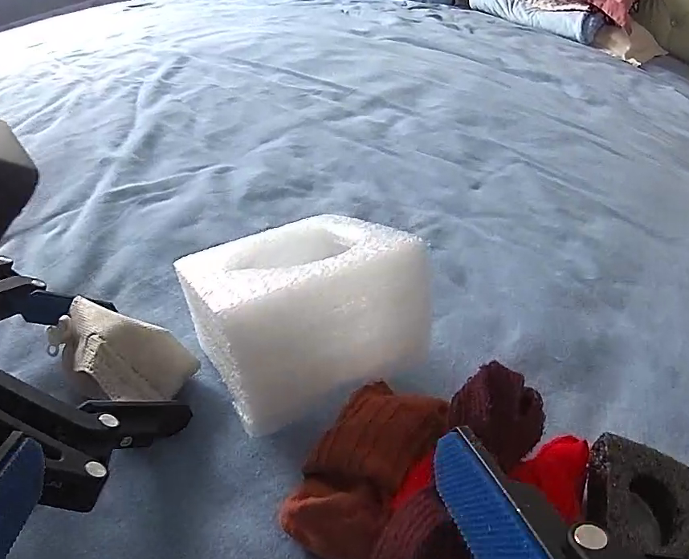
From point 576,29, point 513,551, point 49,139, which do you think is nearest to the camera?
point 513,551

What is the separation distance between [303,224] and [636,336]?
226mm

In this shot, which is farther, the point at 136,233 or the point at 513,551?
the point at 136,233

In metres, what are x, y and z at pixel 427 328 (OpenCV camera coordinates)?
(0.034, 0.020, 0.200)

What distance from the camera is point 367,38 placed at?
0.825 meters

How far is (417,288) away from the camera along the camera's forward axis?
190 millimetres

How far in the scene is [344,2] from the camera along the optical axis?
128.2 centimetres

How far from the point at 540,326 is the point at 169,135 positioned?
37.2 cm

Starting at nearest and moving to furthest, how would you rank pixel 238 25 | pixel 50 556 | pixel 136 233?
1. pixel 50 556
2. pixel 136 233
3. pixel 238 25

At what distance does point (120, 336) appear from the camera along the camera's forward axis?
7.91 inches

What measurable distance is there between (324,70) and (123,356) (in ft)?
1.820

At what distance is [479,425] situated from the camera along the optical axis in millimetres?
147

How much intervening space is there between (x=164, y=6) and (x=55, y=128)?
0.989 metres

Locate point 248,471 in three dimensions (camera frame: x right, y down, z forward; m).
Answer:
(-0.037, 0.079, 0.188)

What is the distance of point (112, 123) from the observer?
1.546 ft

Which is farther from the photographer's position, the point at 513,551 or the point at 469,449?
the point at 469,449

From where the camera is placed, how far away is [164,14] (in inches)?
42.15

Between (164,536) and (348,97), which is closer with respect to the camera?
(164,536)

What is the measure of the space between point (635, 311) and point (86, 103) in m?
0.615

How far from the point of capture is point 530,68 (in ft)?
2.582

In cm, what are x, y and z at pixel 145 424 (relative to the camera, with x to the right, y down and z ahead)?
(-7.8, 5.9, 18.0)

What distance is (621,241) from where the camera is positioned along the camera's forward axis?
367 mm

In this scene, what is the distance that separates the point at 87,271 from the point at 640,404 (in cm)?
34.5
